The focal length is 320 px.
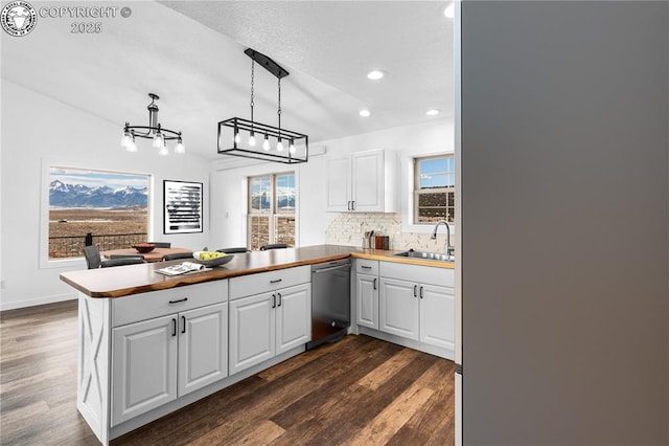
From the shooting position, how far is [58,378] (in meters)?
2.55

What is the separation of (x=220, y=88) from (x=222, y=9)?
220cm

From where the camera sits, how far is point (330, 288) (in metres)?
3.32

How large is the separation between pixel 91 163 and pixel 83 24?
2.75m

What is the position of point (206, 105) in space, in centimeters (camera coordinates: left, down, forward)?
(168, -154, 424)

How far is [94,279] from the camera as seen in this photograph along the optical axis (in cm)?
209

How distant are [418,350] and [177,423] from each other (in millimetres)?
2150

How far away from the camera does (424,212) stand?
3.98 m

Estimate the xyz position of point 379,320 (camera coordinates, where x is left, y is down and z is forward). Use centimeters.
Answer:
(-48, 103, 339)

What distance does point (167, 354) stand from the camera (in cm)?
204

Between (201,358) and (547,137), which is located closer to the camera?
(547,137)

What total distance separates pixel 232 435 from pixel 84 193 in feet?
16.7

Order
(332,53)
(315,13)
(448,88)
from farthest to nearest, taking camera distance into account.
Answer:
1. (448,88)
2. (332,53)
3. (315,13)

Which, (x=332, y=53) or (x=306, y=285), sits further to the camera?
(x=306, y=285)

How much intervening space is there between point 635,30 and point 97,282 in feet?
8.42

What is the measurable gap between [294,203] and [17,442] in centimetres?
406

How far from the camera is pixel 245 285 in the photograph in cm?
250

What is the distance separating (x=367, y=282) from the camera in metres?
3.49

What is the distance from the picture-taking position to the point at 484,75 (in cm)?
75

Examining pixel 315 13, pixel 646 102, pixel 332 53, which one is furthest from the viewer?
pixel 332 53

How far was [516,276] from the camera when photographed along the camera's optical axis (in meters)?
0.72

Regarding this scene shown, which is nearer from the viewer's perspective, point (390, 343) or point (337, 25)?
point (337, 25)

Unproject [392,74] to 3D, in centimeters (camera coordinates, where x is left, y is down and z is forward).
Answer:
(-45, -115, 251)
